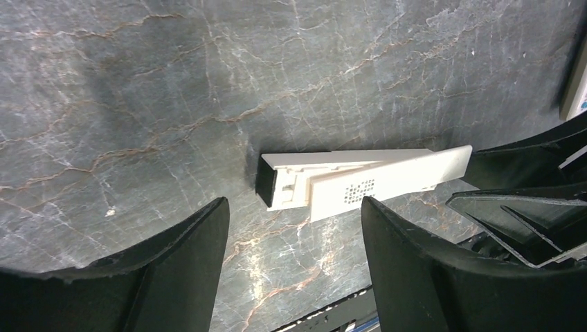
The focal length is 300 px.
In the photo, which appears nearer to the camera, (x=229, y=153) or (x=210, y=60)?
(x=210, y=60)

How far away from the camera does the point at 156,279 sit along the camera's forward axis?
0.072 m

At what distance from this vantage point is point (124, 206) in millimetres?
158

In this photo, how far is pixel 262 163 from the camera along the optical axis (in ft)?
0.576

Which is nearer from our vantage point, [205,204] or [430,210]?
[205,204]

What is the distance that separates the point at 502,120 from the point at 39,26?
13.68 inches

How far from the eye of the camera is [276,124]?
17.8 cm

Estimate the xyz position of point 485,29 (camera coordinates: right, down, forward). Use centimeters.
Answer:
(14.2, -10.5, 22.5)

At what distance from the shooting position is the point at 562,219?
0.209m

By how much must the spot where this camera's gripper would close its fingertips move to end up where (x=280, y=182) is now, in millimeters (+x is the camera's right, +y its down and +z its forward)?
(-8, -10, 20)

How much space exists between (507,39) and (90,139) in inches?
11.87

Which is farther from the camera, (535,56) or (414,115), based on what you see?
(535,56)

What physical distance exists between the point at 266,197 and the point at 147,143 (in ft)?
0.227

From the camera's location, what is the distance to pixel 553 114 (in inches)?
13.15

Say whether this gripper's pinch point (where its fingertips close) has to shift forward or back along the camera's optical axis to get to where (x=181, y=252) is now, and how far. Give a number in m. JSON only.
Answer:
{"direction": "back", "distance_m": 0.062}

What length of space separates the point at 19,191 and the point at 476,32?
0.295 m

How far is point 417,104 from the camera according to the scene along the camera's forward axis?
0.226 metres

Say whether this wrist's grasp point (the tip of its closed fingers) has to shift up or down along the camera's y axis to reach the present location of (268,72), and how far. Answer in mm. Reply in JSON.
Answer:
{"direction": "up", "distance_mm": 70}

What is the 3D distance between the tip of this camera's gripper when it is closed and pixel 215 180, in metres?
0.055

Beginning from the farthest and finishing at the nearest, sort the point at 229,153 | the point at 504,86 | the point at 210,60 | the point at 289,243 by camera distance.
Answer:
the point at 504,86 → the point at 289,243 → the point at 229,153 → the point at 210,60

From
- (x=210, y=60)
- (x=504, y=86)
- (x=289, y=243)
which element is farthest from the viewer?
(x=504, y=86)

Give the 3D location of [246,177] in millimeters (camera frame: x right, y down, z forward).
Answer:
(-32, 6, 185)

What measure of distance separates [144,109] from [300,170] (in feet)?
0.282

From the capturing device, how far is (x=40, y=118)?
0.411ft

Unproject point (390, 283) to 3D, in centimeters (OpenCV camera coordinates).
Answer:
(3.2, 4.1, 10.4)

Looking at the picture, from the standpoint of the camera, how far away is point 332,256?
259 mm
